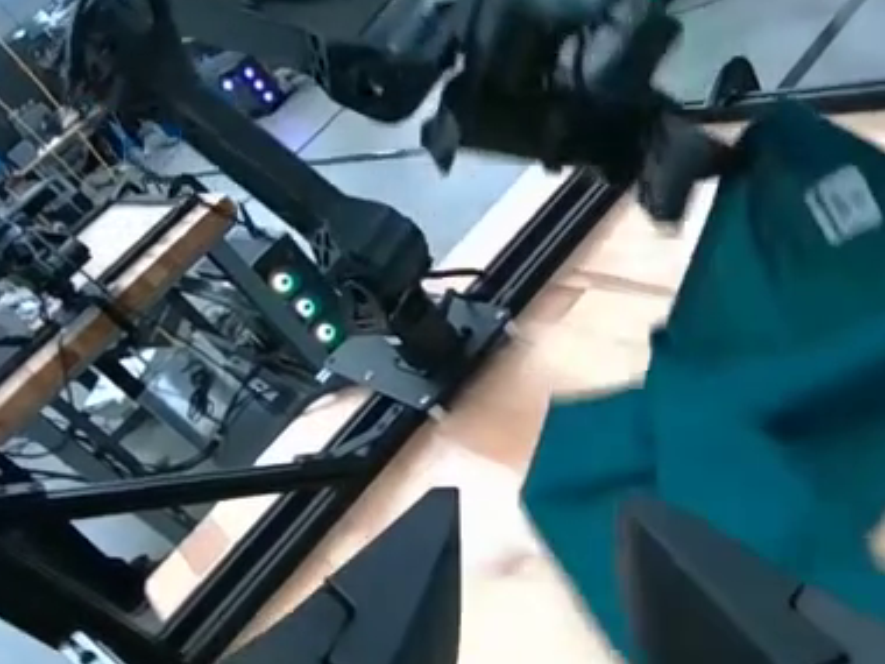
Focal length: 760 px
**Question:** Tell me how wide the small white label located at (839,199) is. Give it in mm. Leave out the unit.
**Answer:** 40

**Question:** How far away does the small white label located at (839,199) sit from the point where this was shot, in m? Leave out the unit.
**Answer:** 0.505

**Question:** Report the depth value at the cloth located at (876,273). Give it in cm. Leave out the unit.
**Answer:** 49.9

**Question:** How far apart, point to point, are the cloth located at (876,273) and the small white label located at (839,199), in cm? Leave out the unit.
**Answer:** 5.6

